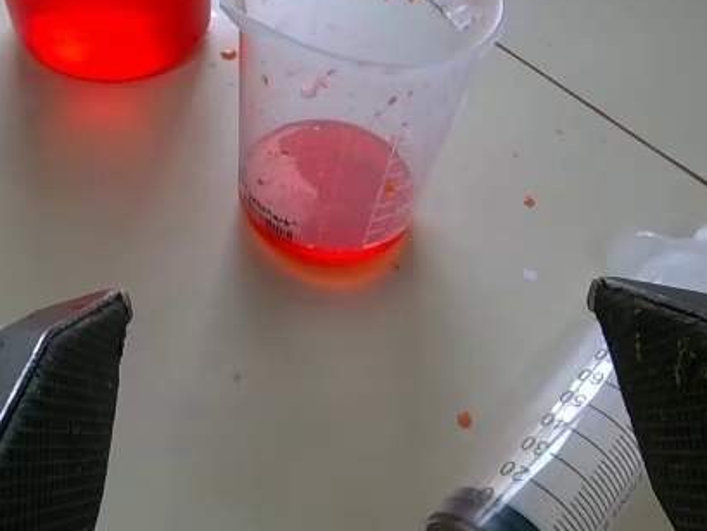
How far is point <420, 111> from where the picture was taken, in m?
approximately 0.202m

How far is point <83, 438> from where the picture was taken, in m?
approximately 0.076m

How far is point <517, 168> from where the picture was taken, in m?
approximately 0.291m

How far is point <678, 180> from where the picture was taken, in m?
approximately 0.302m

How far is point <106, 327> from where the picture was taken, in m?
approximately 0.088m

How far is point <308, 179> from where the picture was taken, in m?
approximately 0.215m

